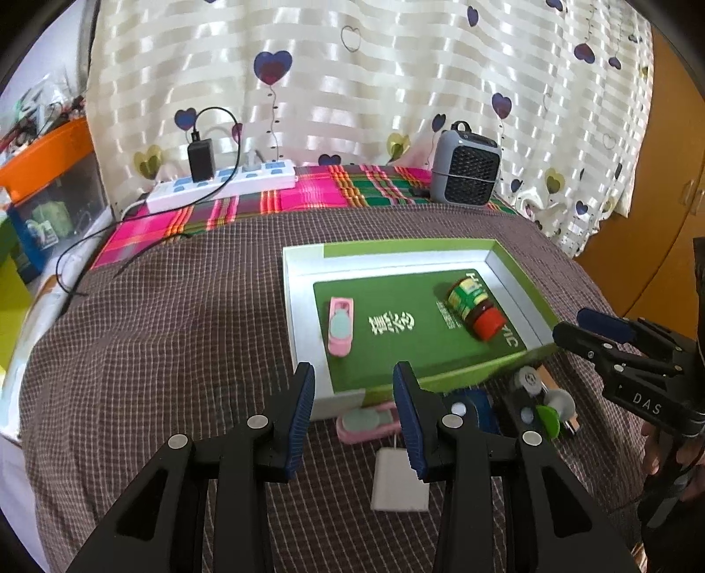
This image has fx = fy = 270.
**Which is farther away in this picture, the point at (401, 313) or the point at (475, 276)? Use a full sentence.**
Checking the point at (401, 313) against the point at (475, 276), the farther from the camera turns out to be the point at (475, 276).

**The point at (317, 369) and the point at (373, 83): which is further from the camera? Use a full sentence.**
Of the pair the point at (317, 369) and the point at (373, 83), the one farther out is the point at (373, 83).

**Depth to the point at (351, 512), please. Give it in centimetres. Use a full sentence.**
By my estimate, the point at (351, 512) is 12.5 centimeters from the camera.

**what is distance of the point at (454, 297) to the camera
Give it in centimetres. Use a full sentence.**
The depth of the point at (454, 297) is 23.0 centimeters.

